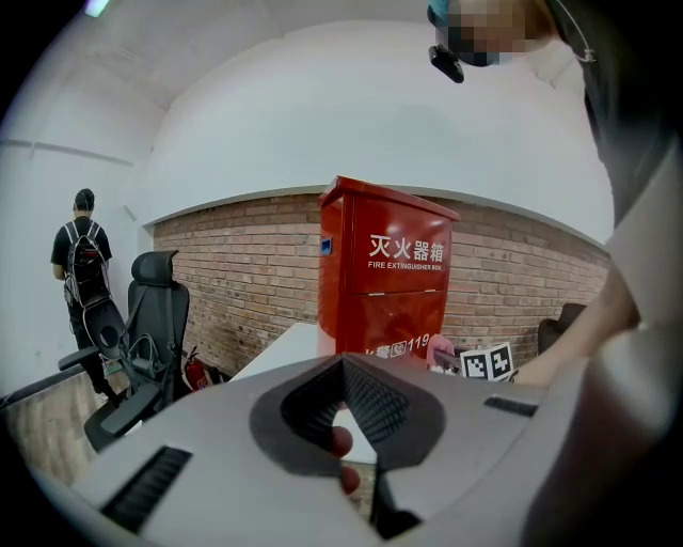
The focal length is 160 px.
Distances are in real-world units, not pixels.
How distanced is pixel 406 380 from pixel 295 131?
3.184 ft

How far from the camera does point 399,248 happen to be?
332 millimetres

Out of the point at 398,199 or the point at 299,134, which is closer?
the point at 398,199

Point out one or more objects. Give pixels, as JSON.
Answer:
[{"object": "backpack", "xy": [84, 258]}]

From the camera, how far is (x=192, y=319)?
1123mm

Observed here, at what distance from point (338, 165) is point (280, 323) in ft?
2.921

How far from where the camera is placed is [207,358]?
1.154 m

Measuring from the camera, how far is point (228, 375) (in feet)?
3.656

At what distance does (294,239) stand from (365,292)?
2.092 feet

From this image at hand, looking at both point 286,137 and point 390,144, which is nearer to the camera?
point 390,144

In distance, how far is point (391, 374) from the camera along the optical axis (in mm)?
79

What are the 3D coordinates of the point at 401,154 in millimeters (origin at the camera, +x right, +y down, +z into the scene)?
(253, -499, 554)

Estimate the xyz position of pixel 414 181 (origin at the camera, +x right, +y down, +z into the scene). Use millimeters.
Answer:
(296, -376, 561)

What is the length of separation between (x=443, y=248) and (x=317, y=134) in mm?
732

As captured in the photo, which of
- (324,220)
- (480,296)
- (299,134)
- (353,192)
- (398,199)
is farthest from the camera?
(480,296)

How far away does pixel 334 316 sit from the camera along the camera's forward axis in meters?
0.320

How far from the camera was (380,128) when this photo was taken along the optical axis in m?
0.551

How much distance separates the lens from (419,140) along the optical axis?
527mm
